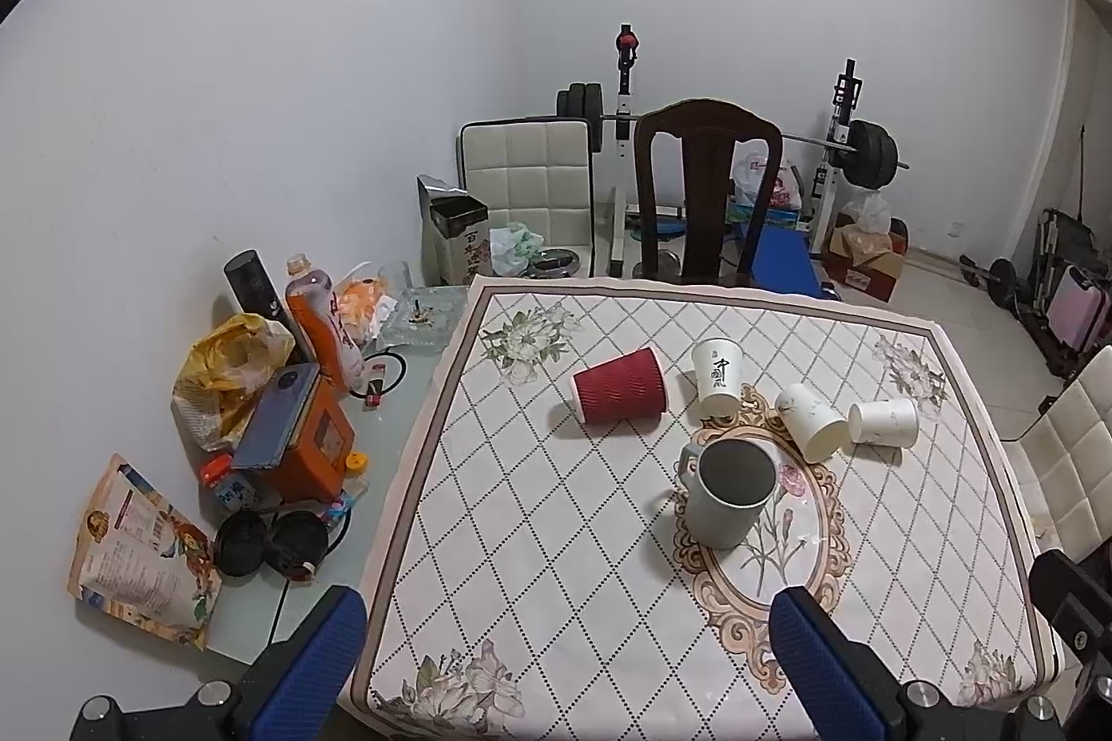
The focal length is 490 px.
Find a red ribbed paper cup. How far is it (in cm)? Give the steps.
Position in the image: (621, 389)
Endpoints: (574, 400), (662, 378)
Size in the image = sqrt((662 - 574)^2 + (400 - 378)^2) = 91 px
True size ≈ 10.8 cm
Distance = focal length * true size / size in the image = 490 * 10.8 / 91 = 58.2 cm
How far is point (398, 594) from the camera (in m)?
0.49
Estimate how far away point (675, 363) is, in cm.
68.8
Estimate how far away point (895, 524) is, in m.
0.51
